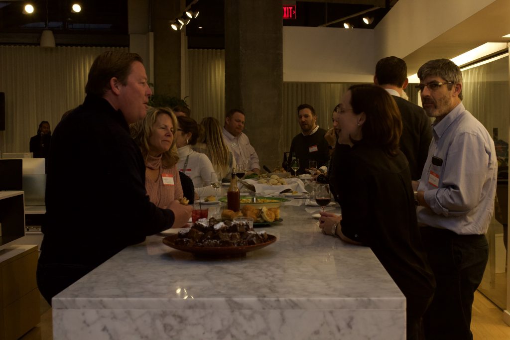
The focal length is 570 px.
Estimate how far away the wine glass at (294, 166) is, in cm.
554.7
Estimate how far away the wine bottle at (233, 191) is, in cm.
279.1
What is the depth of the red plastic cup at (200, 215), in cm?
256.4
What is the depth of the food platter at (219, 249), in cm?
176.4
